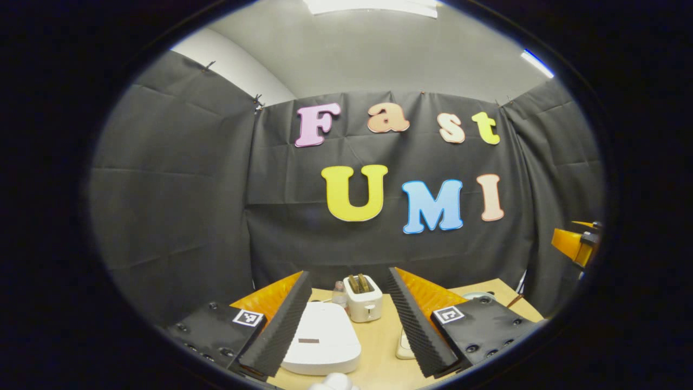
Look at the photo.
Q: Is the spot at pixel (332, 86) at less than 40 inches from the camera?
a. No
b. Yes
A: a
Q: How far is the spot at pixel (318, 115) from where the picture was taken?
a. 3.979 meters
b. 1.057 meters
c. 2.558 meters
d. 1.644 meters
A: b
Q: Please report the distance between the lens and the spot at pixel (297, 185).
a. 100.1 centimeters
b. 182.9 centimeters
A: a
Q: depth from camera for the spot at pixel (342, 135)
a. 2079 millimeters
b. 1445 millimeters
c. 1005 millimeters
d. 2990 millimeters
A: c
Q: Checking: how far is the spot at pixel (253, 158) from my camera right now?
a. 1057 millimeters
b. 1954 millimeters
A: a
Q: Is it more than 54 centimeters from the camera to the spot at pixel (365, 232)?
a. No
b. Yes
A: b
